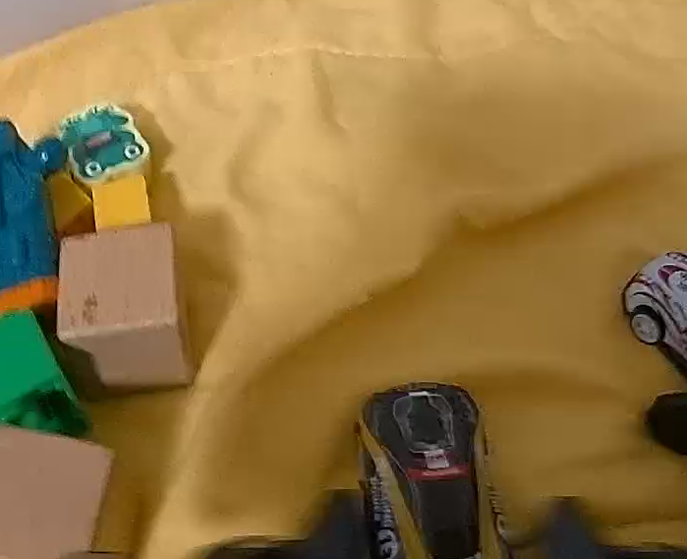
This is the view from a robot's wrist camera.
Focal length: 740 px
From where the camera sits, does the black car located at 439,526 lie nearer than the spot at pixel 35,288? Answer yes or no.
yes
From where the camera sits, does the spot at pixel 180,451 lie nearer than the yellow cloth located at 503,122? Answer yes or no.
yes
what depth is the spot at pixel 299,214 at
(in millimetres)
205 millimetres
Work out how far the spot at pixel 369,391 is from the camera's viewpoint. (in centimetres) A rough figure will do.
17 centimetres
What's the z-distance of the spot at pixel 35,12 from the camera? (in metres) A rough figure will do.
0.22 metres
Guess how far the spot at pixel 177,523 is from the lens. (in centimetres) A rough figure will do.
15 centimetres
